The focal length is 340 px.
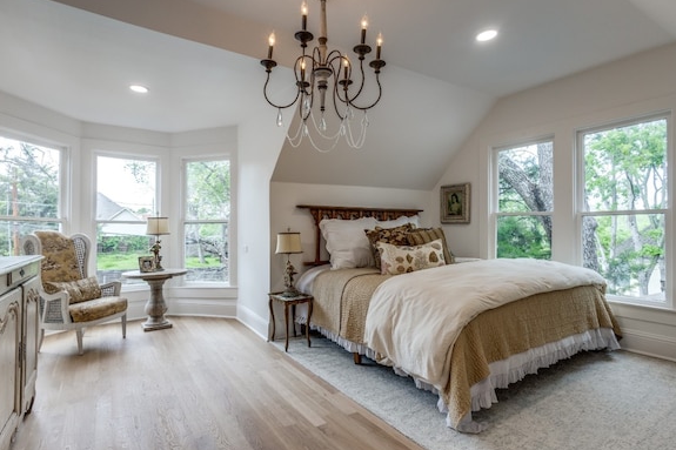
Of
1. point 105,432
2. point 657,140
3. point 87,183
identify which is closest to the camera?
point 105,432

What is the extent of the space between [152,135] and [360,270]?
3.42 meters

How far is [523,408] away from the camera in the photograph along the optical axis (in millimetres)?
2218

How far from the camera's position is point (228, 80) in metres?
3.04

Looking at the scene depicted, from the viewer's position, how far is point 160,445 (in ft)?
5.94

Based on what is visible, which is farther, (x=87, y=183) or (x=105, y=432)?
(x=87, y=183)

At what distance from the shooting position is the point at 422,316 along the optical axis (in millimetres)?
2165

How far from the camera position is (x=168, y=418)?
6.80ft

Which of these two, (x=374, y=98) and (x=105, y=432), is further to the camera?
(x=374, y=98)

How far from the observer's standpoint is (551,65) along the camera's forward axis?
133 inches

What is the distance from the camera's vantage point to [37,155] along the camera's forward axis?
3733mm

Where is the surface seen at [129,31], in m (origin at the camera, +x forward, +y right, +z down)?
(2.23, -1.37, -1.28)

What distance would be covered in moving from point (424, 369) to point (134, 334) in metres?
3.27

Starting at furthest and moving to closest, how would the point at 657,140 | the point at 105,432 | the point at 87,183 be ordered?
the point at 87,183 → the point at 657,140 → the point at 105,432

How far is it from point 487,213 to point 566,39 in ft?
6.71

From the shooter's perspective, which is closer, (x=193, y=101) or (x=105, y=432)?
(x=105, y=432)

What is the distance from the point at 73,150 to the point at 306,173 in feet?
9.41

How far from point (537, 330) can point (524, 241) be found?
1.96 m

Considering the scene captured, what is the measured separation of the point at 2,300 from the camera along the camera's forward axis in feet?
5.00

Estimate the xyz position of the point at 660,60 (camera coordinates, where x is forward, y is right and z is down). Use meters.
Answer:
(3.15, 2.87, -1.47)

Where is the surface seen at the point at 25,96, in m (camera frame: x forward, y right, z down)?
(3.41, -3.19, -1.30)

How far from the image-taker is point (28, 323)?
77.7 inches

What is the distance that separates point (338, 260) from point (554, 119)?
281 centimetres
